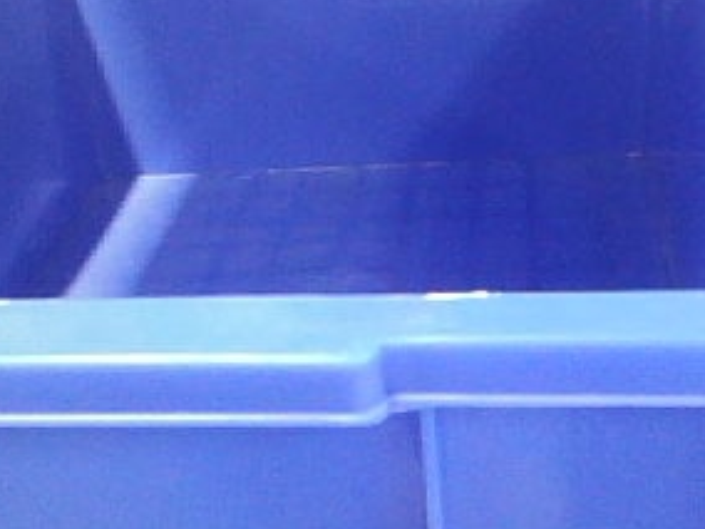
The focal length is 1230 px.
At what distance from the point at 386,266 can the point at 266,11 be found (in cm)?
16.7

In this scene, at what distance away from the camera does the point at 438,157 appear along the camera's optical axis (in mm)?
689

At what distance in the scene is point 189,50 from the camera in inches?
26.92

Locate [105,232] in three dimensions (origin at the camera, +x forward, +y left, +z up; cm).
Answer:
(65.6, 13.1, 1.7)

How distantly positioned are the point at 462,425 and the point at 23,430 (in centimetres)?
8.5

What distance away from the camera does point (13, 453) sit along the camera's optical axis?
24.2 centimetres

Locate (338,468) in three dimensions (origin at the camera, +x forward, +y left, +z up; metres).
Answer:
(0.239, 0.003, -0.040)

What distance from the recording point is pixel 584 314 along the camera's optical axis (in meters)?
0.22

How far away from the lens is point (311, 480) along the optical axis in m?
0.24

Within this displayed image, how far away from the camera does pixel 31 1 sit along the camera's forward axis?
63.6 centimetres

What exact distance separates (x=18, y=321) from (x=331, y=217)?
1.371 ft

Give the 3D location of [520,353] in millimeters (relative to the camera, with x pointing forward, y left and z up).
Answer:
(217, -30, -16)

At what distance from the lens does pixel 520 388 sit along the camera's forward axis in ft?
0.72

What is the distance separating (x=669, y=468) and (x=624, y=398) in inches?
1.03

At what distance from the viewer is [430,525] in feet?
0.80

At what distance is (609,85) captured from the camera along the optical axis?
657 millimetres

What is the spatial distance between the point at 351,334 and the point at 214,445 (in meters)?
0.04
